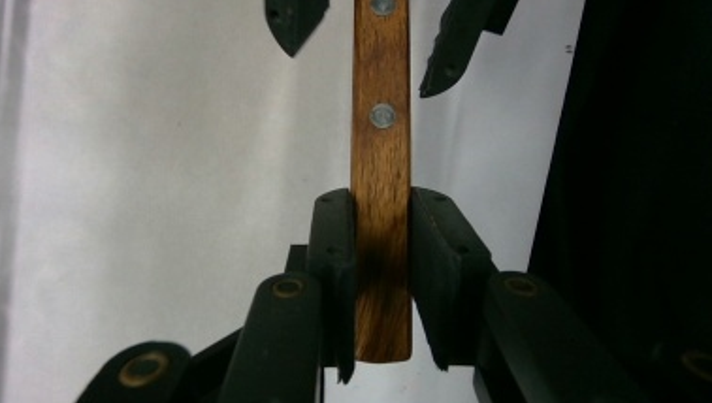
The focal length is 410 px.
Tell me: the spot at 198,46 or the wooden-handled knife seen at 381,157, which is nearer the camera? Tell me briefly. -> The wooden-handled knife seen at 381,157 is the nearer one.
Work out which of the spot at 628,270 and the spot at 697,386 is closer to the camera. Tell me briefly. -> The spot at 697,386, by the look of it.
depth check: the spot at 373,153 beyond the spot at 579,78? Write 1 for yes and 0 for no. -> 0
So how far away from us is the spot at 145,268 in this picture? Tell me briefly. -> Its depth is about 168 millimetres.
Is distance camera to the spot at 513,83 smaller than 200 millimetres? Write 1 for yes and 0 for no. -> 1
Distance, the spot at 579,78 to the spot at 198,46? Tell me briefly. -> Close to 147 millimetres.
